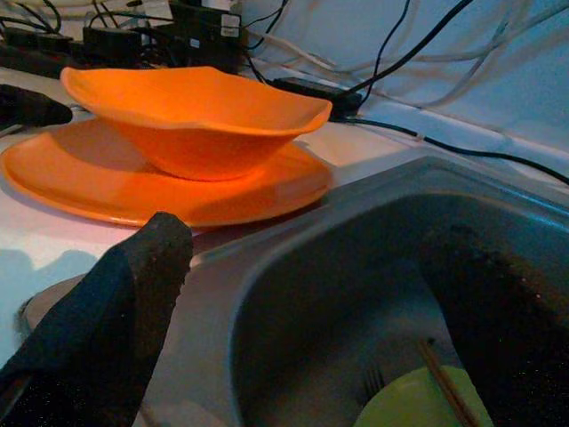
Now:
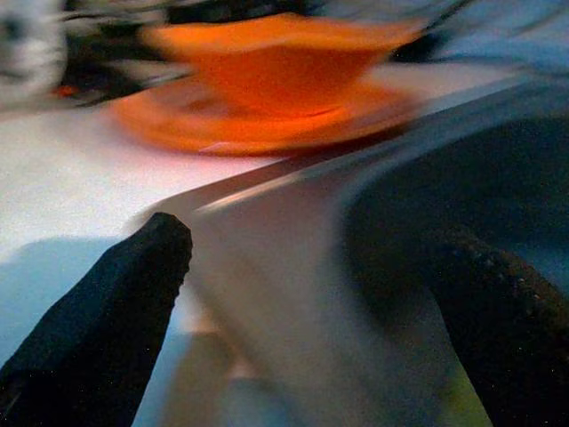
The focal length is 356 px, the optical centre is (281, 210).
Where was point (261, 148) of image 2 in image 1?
hidden
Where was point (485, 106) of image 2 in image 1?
[388, 183]
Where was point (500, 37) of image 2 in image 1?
[408, 110]
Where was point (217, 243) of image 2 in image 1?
hidden
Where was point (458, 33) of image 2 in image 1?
[375, 99]
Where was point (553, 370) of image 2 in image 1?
on the gripper
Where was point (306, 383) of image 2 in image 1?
out of view
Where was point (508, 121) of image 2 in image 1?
[405, 199]
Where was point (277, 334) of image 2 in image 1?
out of view
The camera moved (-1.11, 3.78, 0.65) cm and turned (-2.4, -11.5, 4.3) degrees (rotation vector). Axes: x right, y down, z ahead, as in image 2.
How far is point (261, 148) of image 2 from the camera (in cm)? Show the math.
In image 1: hidden, so can't triangulate
Depth ~ 20.3 cm
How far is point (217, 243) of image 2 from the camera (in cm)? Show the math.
In image 1: hidden, so can't triangulate
Depth ~ 13.7 cm
